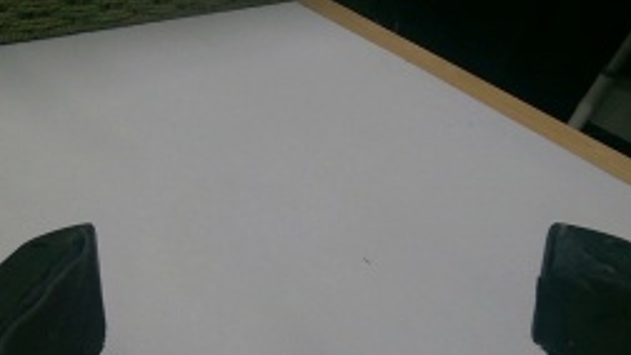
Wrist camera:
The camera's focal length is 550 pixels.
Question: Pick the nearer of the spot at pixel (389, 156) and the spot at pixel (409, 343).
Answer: the spot at pixel (409, 343)

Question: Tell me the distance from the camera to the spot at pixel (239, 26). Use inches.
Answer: about 17.5 inches

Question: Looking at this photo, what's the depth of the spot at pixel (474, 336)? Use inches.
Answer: about 9.5 inches

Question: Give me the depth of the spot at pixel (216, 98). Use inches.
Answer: about 13.6 inches

